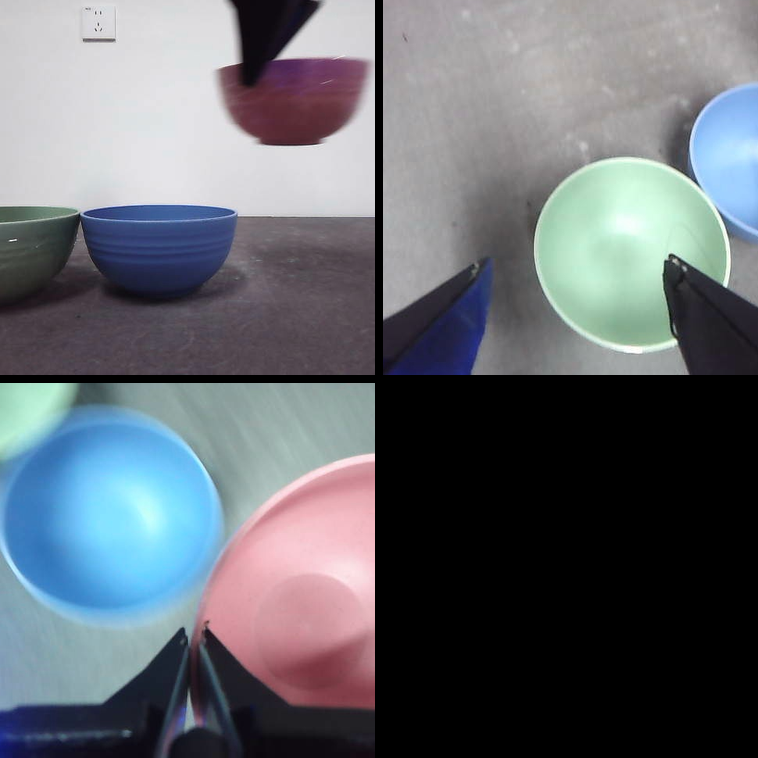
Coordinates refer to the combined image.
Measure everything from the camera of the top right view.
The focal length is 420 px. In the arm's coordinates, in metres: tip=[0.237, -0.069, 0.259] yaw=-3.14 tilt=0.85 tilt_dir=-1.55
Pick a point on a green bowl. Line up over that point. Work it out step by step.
Green bowl: pixel (632, 251)
Spot straight below the gripper: (585, 359)
Error right in the image: about 0.045 m
Error up in the image: about 0.091 m
Image right, in the arm's axes = (cos(yaw), sin(yaw)) = (cos(-3.14), sin(-3.14)) = (-1.000, -0.002)
Image up, in the arm's axes = (-sin(yaw), cos(yaw)) = (0.002, -1.000)
Move = error right * image right + error up * image up = 0.045 * (-1.000, -0.002) + 0.091 * (0.002, -1.000) = (-0.045, -0.091) m
Target = tip + move = (0.237, -0.069) + (-0.045, -0.091) = (0.192, -0.160) m
Distance to move = sqrt((-0.045)^2 + (-0.091)^2) = 0.102 m
Already lined up (within 0.02 m)? 0.102 >= 0.02, so no
